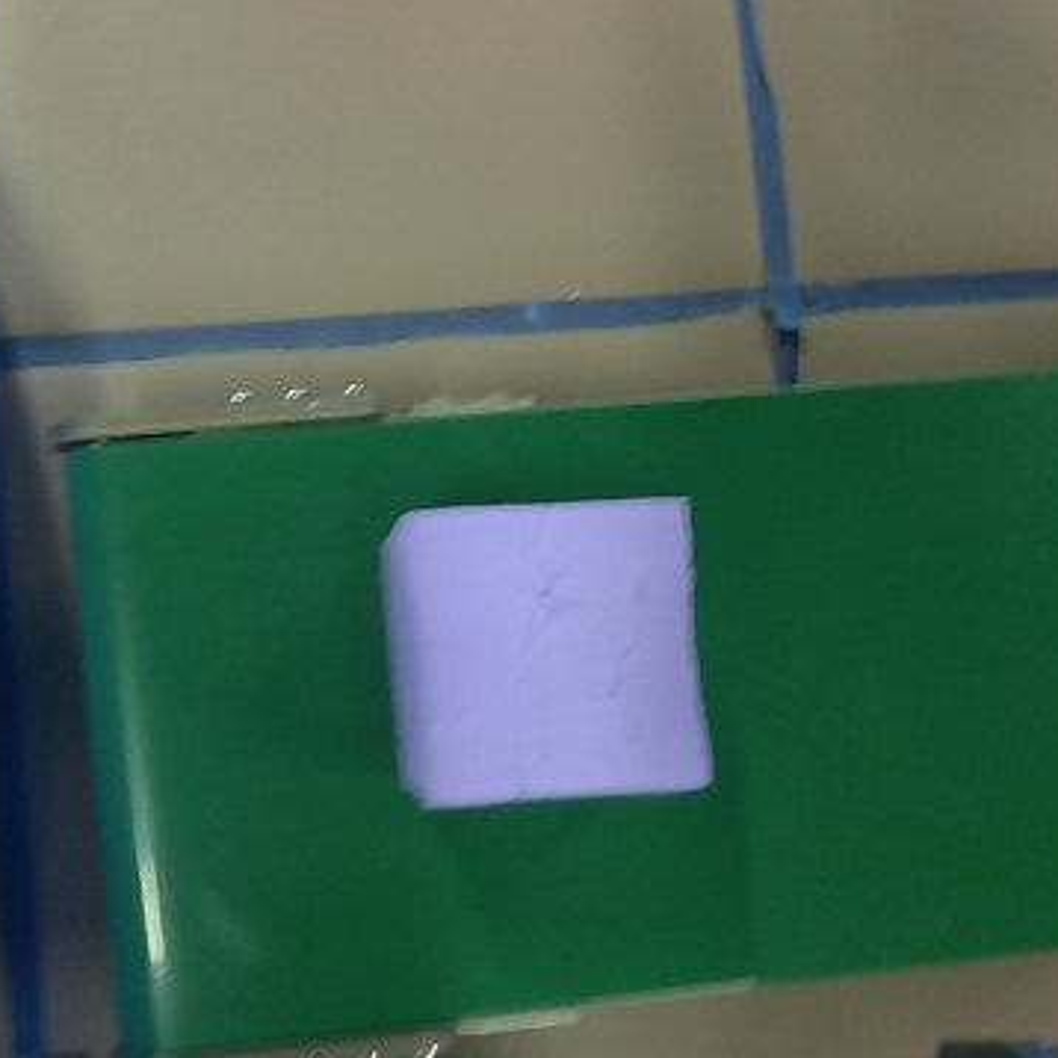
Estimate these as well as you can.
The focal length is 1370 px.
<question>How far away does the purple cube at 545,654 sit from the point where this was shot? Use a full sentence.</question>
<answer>The purple cube at 545,654 appears at a camera distance of 0.319 m.</answer>
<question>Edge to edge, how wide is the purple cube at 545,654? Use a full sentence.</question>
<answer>Measured across, the purple cube at 545,654 comes to 0.072 m.</answer>
